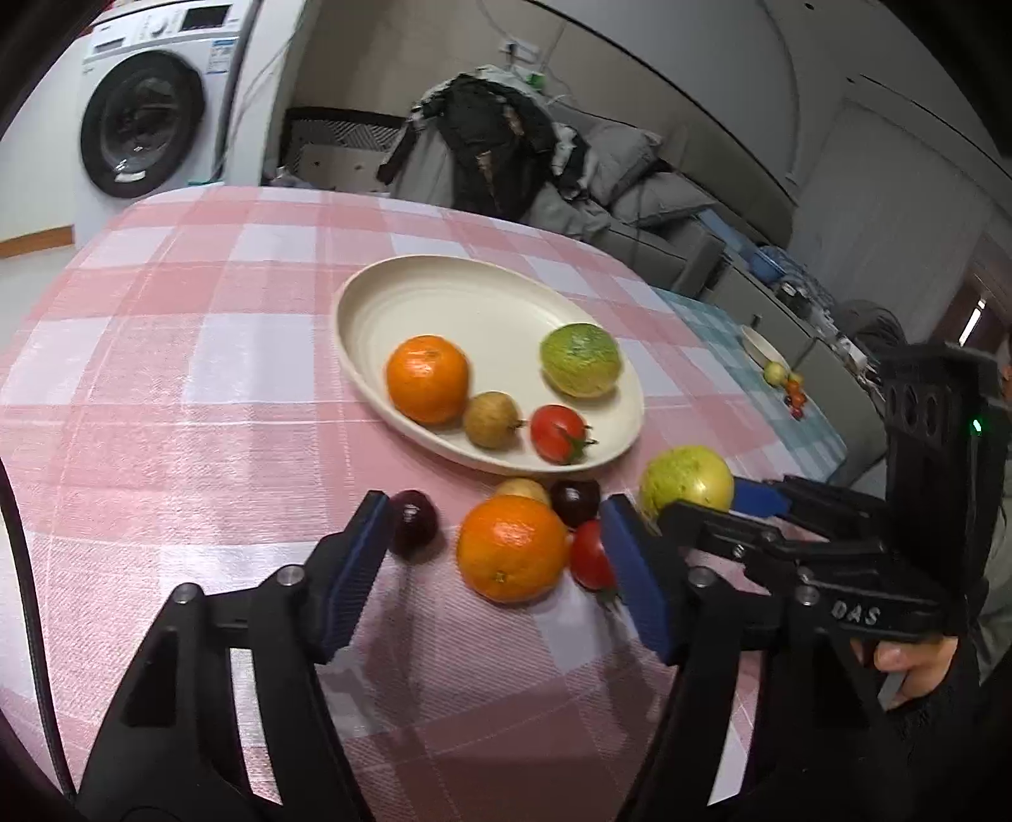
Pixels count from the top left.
x, y, z in cm of the dark plum relative to the camera (x right, y down, z forward)?

[-3.6, 5.3, 15.9]

